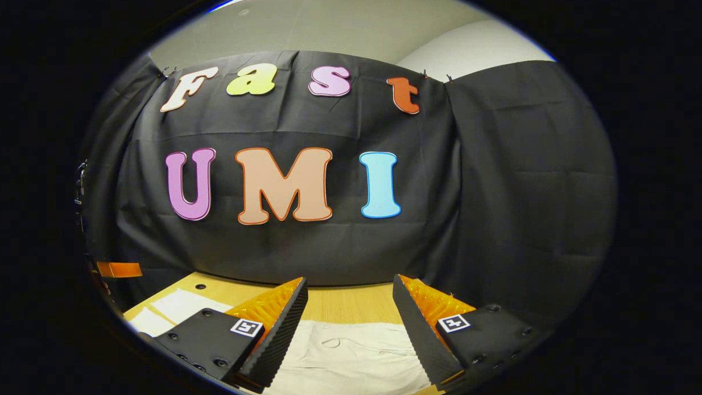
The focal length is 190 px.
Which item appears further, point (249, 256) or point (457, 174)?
point (457, 174)

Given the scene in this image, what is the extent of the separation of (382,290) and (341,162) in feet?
2.292

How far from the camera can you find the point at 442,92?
1067 millimetres

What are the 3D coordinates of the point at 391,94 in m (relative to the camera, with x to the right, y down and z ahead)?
(0.244, -0.709, 0.924)

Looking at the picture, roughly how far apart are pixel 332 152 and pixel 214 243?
73.4 cm

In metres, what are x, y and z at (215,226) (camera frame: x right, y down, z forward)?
(-0.601, 0.144, 0.639)

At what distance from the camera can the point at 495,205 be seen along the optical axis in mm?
739

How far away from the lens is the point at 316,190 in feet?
2.474

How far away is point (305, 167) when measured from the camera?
2.438ft

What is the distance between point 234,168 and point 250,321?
78.0 centimetres

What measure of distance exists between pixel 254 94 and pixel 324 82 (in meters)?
0.395

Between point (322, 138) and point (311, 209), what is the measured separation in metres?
0.364

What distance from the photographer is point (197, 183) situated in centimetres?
58.7

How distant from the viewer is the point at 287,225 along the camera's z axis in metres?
0.728

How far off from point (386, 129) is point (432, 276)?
1.001 metres

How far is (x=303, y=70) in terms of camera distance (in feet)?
2.613

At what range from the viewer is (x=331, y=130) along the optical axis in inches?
31.46

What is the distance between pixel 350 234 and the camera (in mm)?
779

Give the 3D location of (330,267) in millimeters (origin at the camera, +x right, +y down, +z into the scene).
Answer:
(-92, 357, 762)
